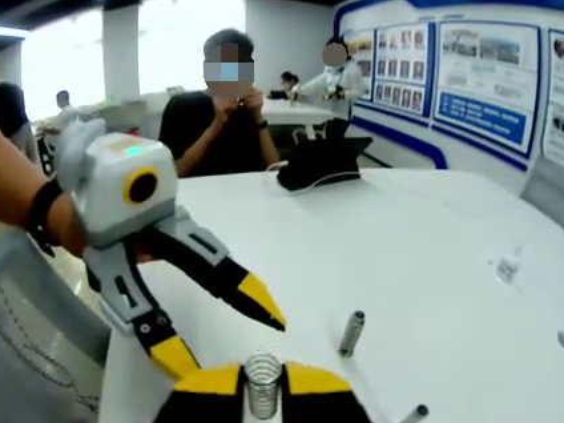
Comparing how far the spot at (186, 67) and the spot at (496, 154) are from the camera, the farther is the spot at (186, 67).
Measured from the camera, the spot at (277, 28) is 13 feet away.
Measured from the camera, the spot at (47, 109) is 11 feet away.
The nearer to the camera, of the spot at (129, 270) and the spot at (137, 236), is the spot at (129, 270).
